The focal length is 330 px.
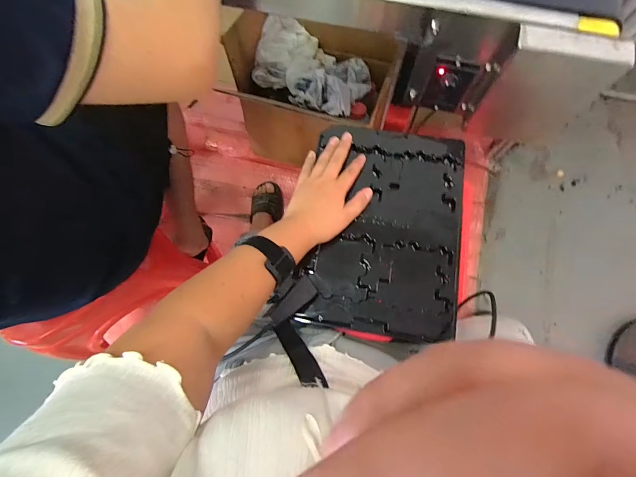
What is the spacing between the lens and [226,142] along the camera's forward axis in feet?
3.789

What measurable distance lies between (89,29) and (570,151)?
5.020 ft

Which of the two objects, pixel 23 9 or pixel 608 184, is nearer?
pixel 23 9

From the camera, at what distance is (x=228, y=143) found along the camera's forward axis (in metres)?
1.157

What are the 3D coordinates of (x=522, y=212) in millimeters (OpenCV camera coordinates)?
(698, -88, 1113)

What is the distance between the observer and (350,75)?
965 millimetres

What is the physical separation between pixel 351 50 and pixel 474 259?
0.791 m

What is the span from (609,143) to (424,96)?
1157 millimetres

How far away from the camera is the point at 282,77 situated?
0.920 meters

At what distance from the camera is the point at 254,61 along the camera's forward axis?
3.107 ft

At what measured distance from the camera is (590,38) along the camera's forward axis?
37.0cm

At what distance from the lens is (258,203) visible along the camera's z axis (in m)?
1.060

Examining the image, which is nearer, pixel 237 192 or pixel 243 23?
pixel 243 23

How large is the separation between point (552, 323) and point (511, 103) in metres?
0.738

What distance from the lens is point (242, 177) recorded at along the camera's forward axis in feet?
3.852

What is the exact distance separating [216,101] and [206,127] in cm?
12.4

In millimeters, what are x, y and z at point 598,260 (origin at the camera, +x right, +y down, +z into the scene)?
(1078, 84, 1253)

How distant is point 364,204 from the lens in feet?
1.468

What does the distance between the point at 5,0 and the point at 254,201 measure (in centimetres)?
76.0

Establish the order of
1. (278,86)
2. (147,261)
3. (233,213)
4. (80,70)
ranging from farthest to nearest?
(233,213)
(278,86)
(147,261)
(80,70)

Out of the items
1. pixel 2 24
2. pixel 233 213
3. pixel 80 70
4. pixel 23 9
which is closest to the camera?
pixel 80 70

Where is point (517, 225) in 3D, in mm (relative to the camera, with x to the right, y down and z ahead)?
(686, -44, 1119)

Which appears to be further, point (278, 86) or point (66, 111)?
point (278, 86)
